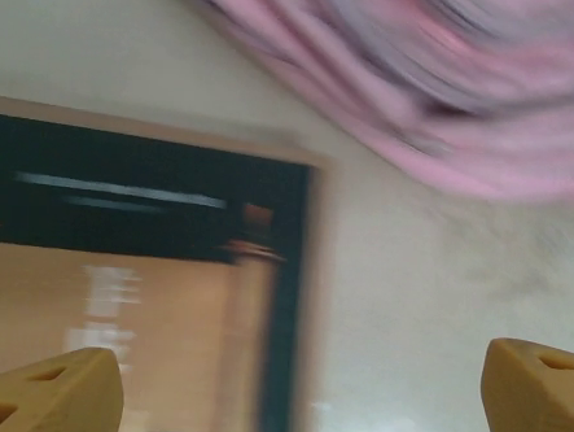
<question>nearer the camera? the point at (385,232) or the point at (64,286)
a) the point at (64,286)
b) the point at (385,232)</question>
<answer>a)</answer>
<question>Note to self: check how much farther the point at (240,87) is from the camera than the point at (209,378).
a) 4.5 centimeters
b) 2.7 centimeters</question>
<answer>b)</answer>
<question>Say the depth of the point at (346,26).
a) 8.7 centimeters
b) 16.7 centimeters</question>
<answer>b)</answer>
<question>What is the depth value of the point at (334,310)?
a) 53.8 centimeters
b) 20.4 centimeters
c) 33.2 centimeters
d) 87.2 centimeters</question>
<answer>b)</answer>
<question>How far is the point at (556,52) from where the picture was taken?
a) 4.2 centimeters
b) 8.6 centimeters
c) 17.8 centimeters</question>
<answer>c)</answer>
